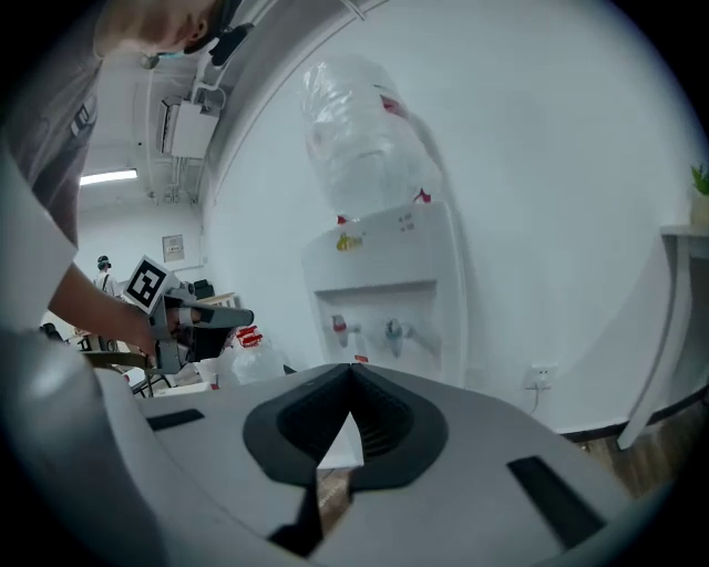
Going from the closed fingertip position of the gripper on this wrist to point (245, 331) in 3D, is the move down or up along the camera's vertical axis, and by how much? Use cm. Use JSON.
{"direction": "down", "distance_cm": 25.6}

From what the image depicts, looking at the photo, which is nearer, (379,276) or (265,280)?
(379,276)

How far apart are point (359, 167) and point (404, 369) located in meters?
0.404

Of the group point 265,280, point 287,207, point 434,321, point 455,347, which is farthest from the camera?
point 265,280

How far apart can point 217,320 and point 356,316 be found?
244mm

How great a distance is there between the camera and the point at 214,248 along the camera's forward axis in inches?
87.22

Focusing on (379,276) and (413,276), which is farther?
(379,276)

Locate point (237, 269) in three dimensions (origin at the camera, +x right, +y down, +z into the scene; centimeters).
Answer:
(-120.6, -12.1, 152.1)

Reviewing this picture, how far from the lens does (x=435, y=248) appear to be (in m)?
0.194

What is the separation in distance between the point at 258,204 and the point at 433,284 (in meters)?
1.265

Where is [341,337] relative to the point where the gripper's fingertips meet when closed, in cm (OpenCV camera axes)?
(-1.6, 5.2, 19.5)

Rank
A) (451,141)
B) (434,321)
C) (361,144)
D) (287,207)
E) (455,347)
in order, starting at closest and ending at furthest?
(455,347) < (434,321) < (361,144) < (451,141) < (287,207)

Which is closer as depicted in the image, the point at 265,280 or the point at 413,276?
the point at 413,276

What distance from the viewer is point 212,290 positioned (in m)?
2.997

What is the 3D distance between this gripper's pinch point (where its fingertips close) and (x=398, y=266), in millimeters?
158

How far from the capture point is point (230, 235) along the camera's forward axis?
5.004 feet

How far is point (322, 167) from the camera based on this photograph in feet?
1.131

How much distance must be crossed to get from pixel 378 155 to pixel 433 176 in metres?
0.143

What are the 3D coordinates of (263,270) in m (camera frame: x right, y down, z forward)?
(-0.666, -0.077, 1.131)

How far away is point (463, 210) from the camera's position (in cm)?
38.4

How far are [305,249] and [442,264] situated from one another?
0.269 metres

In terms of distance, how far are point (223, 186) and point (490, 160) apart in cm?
251.2

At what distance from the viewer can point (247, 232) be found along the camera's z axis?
1.216 metres

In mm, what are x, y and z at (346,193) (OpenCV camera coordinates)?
(-17, -192, 338)

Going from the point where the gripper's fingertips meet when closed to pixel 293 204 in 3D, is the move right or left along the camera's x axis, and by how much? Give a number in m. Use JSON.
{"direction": "left", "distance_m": 0.313}

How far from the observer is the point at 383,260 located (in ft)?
0.785

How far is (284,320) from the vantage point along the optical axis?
1.068 m
